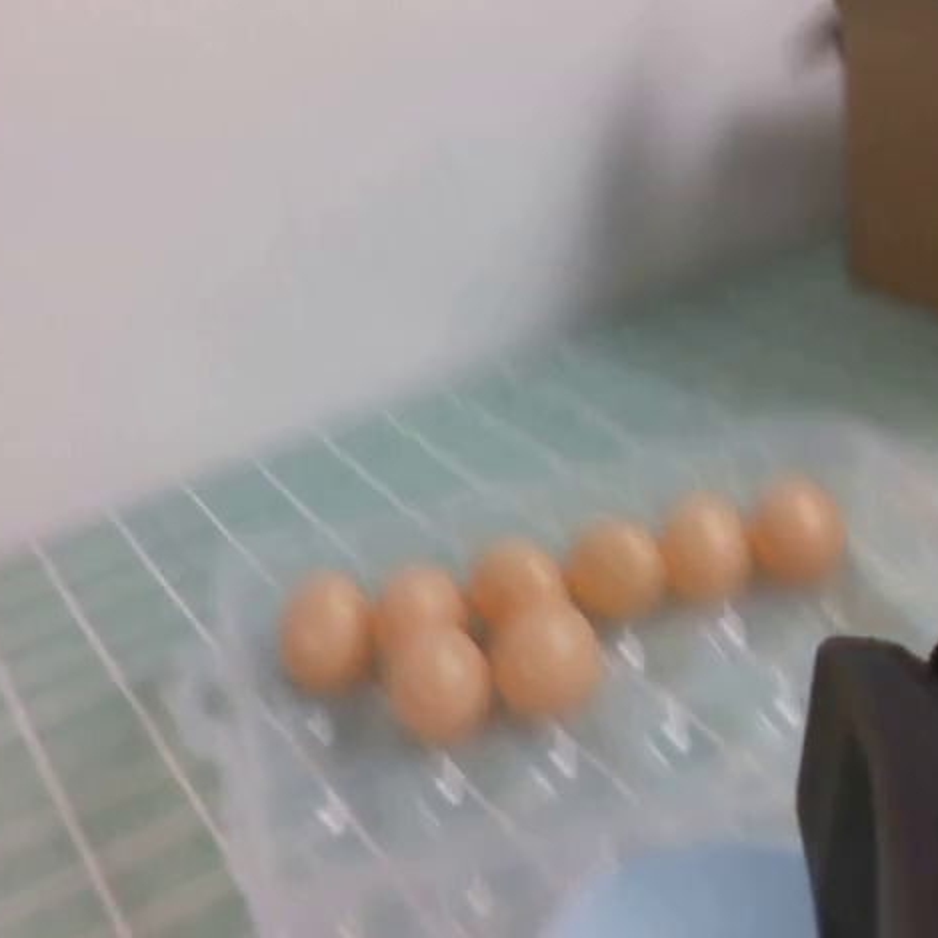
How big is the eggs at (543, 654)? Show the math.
True span ≈ 4.9 cm
Edge pixels: (533, 605), (557, 717)
Span in pixels = √((557 - 533)² + (717 - 605)²) = 115 px
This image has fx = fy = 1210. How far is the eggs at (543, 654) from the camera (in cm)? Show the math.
Depth = focal length · true span / span in pixels = 1210 · 4.9 / 115 = 51.6 cm
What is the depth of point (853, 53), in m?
0.785
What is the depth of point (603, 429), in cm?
77.3
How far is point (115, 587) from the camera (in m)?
0.692
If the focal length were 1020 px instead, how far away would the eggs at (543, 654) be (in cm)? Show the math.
Depth = focal length · true span / span in pixels = 1020 · 4.9 / 115 = 43.5 cm
